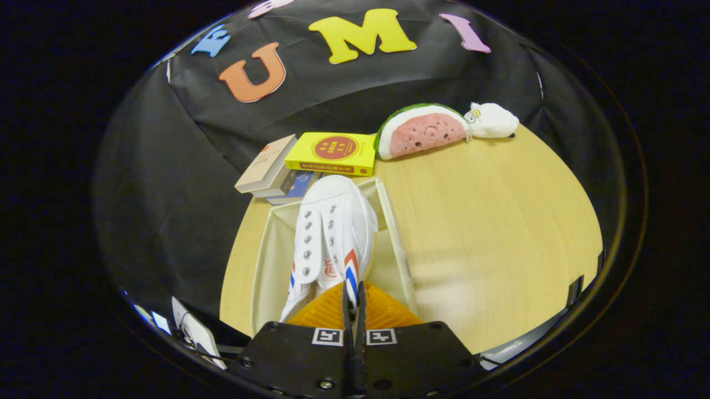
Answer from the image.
1. What is the depth value of the white plush at <493, 120>? In centimeters, please.
36.6
2. Could you estimate how much farther the spot at pixel <234, 188> is from the camera than the yellow book at <332, 153>? In centimeters, please.
33.0
3. From the camera, how far is the watermelon plush at <421, 131>? In centimeters, please.
42.5
4. i need the depth for the spot at pixel <258, 103>
In centimeters, please.
57.5
5. What's the depth to the spot at pixel <219, 273>? In centimeters, please.
66.0
6. Is the spot at pixel <228, 145> more than 50 cm from where the picture was taken? True or false?
True.
